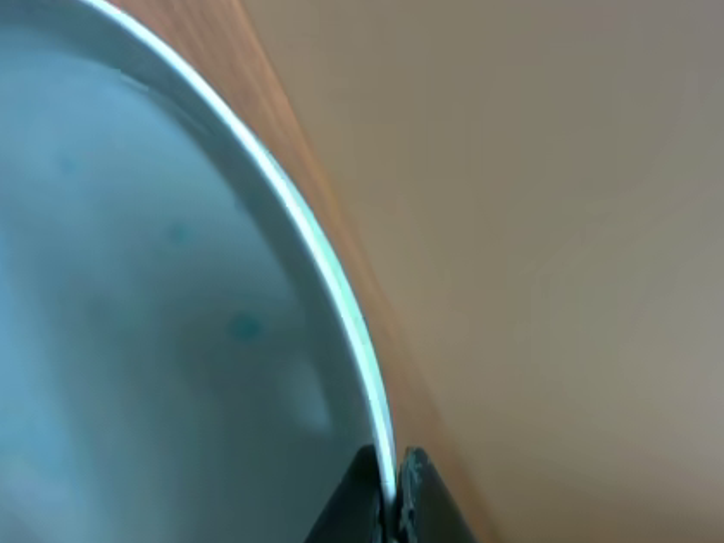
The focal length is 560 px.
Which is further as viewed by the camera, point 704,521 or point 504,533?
point 504,533

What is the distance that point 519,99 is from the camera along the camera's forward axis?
467 millimetres

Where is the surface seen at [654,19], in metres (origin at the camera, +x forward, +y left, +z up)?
(0.395, -0.214, 0.185)

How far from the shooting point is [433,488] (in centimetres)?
7.5

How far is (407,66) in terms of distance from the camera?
48.8 centimetres

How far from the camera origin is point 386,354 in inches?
25.77

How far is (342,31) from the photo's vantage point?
19.41 inches

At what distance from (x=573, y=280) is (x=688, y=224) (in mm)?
119

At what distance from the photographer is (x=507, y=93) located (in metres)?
0.468

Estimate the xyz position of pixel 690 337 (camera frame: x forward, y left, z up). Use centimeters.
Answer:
(53.7, -32.7, -6.5)

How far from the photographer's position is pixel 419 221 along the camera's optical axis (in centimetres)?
58.0

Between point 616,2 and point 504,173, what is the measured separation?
0.544 ft

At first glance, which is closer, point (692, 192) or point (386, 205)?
point (692, 192)

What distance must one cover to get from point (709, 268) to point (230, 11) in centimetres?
49.0

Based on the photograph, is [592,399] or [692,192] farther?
[592,399]

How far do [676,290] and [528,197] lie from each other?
6.56 inches

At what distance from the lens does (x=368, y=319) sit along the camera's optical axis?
63.1cm
